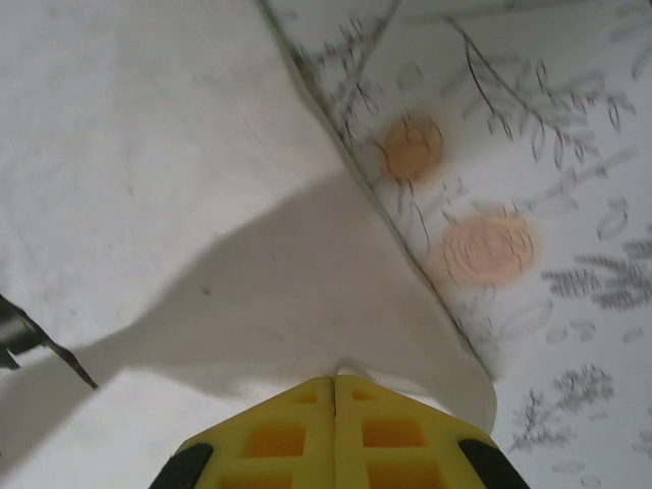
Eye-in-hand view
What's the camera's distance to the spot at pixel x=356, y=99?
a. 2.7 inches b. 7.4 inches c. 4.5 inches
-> c
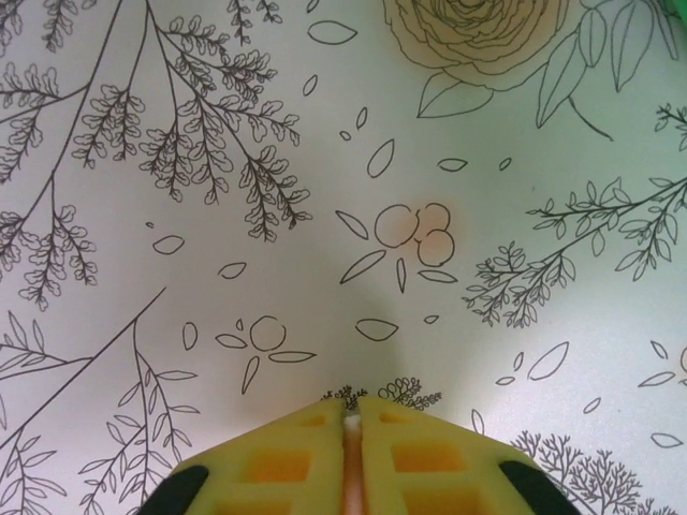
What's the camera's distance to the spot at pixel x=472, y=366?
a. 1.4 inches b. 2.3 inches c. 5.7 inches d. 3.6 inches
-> d
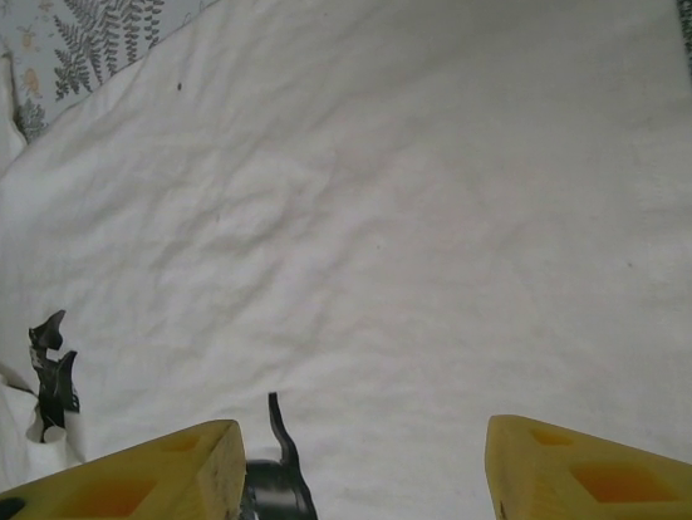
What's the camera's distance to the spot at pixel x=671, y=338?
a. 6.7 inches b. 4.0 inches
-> a
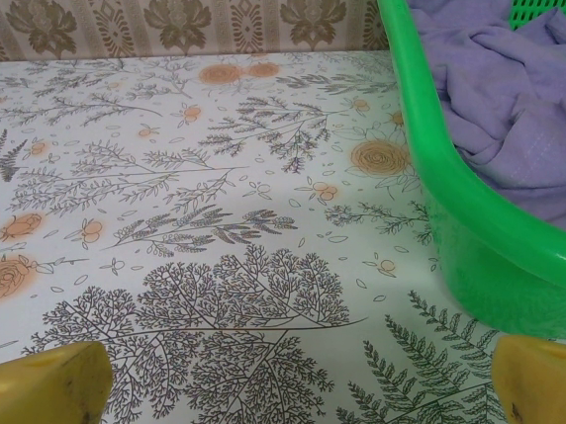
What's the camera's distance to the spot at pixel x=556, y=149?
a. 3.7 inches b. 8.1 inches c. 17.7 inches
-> b
